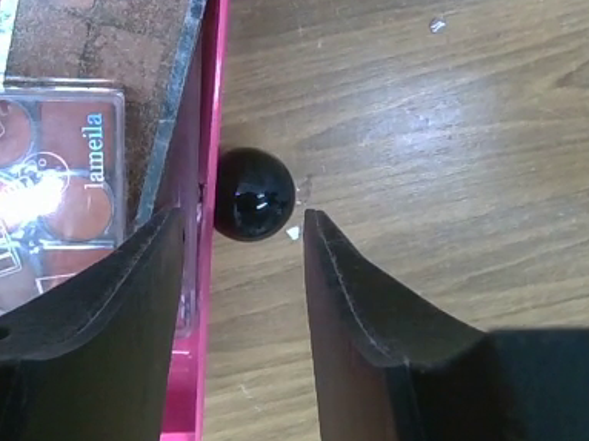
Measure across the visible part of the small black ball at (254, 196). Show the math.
Physical size ≈ 2.8 cm
Opposite edges: (252, 239), (258, 149)
Apparent size = sqrt((258 - 252)^2 + (239 - 149)^2) = 90 px
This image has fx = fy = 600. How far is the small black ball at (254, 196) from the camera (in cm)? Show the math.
Depth = focal length * physical size / apparent size = 600 * 2.8 / 90 = 18.7 cm
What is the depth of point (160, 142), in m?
0.17
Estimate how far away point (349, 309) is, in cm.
8.5
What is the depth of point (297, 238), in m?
0.23
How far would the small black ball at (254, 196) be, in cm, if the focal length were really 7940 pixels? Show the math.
Depth = focal length * physical size / apparent size = 7940 * 2.8 / 90 = 247.0 cm
